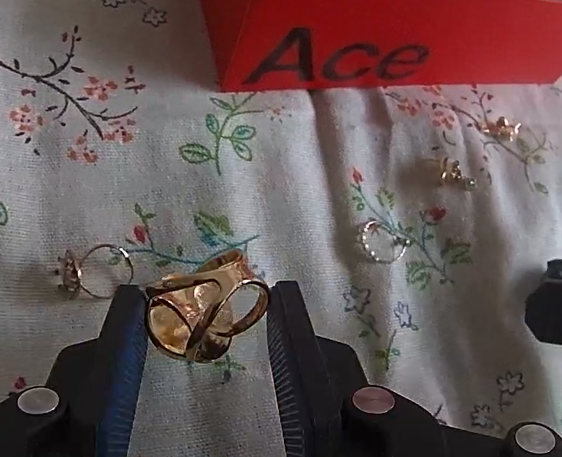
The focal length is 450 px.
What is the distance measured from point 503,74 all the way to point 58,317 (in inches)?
8.09

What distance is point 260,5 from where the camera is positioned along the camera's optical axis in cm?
14.6

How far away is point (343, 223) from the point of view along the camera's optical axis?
0.178 m

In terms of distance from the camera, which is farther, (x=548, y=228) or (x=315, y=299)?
(x=548, y=228)

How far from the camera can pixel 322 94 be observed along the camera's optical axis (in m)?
0.198

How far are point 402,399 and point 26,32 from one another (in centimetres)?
16.3

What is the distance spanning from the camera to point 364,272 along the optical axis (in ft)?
0.567

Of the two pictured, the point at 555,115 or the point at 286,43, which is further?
the point at 555,115

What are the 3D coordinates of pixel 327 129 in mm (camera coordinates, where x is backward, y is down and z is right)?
(-191, -36, 17)

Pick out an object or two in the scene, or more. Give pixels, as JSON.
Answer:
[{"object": "gold ring", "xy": [201, 317]}]

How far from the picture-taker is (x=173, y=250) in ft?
0.505

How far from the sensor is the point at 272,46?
16.7 centimetres

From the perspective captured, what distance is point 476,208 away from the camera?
191 millimetres

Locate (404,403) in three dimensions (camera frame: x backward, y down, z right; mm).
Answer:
(-84, 29, 21)

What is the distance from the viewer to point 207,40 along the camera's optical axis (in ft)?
0.632

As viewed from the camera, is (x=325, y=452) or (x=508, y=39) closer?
(x=325, y=452)

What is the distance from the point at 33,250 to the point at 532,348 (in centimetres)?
16.5

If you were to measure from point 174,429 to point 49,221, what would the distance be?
69 mm
